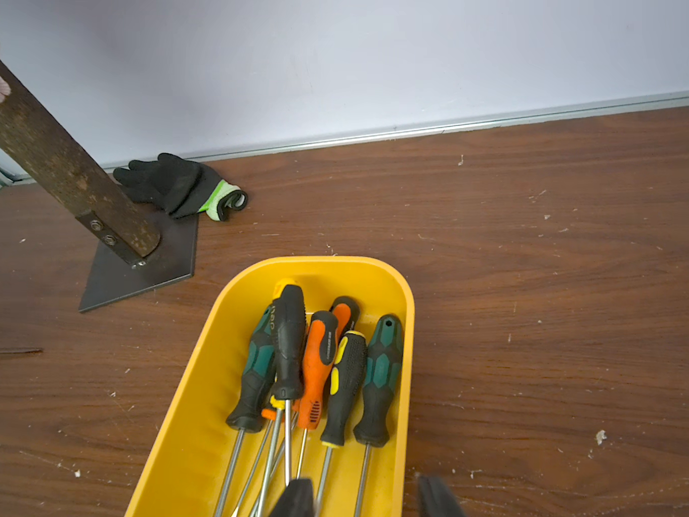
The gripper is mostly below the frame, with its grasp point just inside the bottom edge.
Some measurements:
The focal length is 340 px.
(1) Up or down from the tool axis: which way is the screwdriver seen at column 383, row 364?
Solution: In the gripper frame, pointing straight at the screwdriver seen at column 383, row 364 requires the gripper to move down.
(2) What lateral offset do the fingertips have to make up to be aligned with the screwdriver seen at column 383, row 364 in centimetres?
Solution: The left/right displacement of the screwdriver seen at column 383, row 364 relative to the tool tip is 2.5 cm to the right.
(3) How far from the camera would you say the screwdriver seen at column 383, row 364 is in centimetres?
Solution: From where the picture was taken, the screwdriver seen at column 383, row 364 is about 27.1 cm away.
